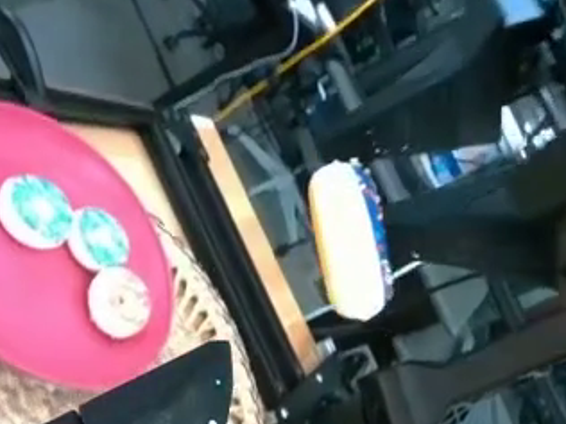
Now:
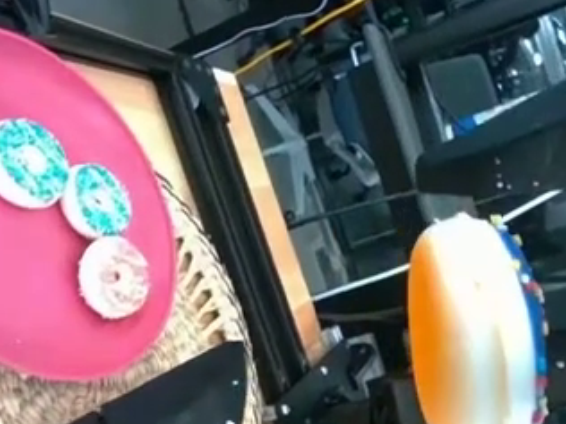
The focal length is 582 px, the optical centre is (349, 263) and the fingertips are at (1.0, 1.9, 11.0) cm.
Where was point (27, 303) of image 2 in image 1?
[46, 325]
